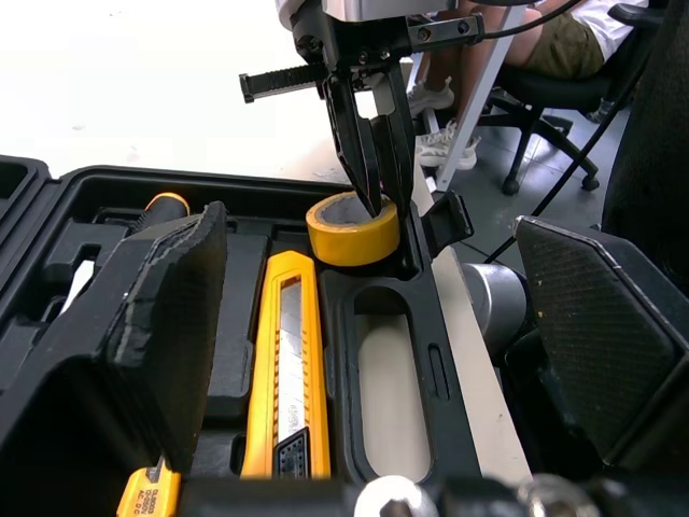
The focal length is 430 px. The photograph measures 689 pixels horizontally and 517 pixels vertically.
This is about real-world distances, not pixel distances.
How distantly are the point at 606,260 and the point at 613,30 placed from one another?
1.30 m

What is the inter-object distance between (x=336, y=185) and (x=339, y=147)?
0.02 m

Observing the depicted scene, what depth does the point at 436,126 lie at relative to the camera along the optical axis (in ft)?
4.49

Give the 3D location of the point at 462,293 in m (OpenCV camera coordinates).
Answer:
(0.068, 0.021, 0.244)

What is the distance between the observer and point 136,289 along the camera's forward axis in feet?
0.20

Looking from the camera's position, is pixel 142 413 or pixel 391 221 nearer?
pixel 142 413

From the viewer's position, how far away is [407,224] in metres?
0.22

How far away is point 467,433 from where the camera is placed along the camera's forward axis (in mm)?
157

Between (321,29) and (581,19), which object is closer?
(321,29)

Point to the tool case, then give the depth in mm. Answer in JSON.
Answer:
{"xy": [436, 357], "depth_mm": 178}

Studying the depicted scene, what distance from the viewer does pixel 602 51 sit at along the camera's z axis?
106.9 centimetres

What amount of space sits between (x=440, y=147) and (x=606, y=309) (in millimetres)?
1339

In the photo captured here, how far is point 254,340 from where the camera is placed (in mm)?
184

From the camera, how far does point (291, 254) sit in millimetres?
218

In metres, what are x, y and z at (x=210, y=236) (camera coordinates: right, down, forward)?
(-0.026, -0.004, 0.082)

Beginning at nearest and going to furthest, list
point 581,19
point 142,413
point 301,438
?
point 142,413, point 301,438, point 581,19

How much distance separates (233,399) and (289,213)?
11.4cm

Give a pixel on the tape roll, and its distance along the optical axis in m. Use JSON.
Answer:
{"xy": [345, 236], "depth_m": 0.205}

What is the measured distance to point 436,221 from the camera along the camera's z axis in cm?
21.9
